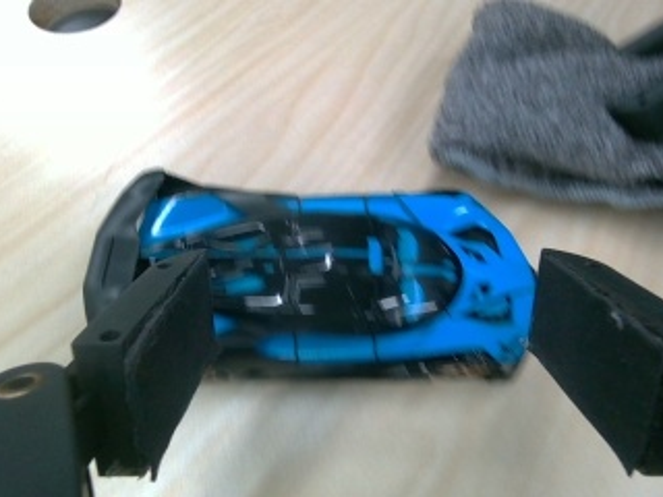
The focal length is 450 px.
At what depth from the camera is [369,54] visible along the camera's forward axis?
244 millimetres

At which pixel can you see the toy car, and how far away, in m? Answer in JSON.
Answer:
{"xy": [324, 284], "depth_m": 0.146}

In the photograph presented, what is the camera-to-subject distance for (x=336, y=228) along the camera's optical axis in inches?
6.10

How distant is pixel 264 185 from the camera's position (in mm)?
200

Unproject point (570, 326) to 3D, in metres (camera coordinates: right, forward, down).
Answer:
(0.045, 0.085, 0.015)

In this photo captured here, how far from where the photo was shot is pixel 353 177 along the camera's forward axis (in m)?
0.204

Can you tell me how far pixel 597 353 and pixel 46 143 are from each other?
0.749ft

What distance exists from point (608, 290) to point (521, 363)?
0.096 metres

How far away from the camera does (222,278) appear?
14.6 cm

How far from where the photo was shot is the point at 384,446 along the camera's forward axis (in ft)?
0.496

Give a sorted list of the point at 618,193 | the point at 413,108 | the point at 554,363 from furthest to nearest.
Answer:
1. the point at 413,108
2. the point at 618,193
3. the point at 554,363

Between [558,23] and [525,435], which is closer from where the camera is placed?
[525,435]

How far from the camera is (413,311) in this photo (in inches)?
5.79

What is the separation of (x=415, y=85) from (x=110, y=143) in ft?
0.501

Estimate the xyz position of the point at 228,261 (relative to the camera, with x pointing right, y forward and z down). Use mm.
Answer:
(-34, 148, 4)

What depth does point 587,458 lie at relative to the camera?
152 mm

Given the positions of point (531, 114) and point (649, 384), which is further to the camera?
point (531, 114)

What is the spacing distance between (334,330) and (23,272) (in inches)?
5.01
